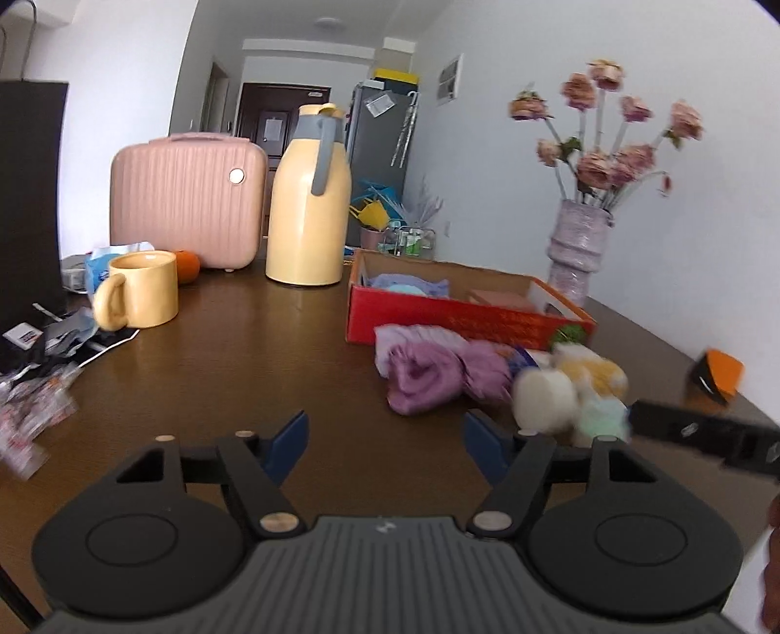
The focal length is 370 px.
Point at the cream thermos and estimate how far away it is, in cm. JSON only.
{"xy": [309, 204], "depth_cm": 55.3}
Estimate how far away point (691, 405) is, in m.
0.393
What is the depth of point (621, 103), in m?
0.491
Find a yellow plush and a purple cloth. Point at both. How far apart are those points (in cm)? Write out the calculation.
Yellow plush: at (592, 368), depth ≈ 33.7 cm
Purple cloth: at (428, 373), depth ≈ 32.2 cm
Offset across the image ≈ 17.8 cm
Depth offset = 33.7 − 32.2 = 1.5 cm
Total distance = √(offset across the image² + depth offset²) = √(17.8² + 1.5²) = 17.9 cm
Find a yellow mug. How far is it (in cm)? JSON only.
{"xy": [141, 293], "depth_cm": 36.0}
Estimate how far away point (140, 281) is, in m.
0.354
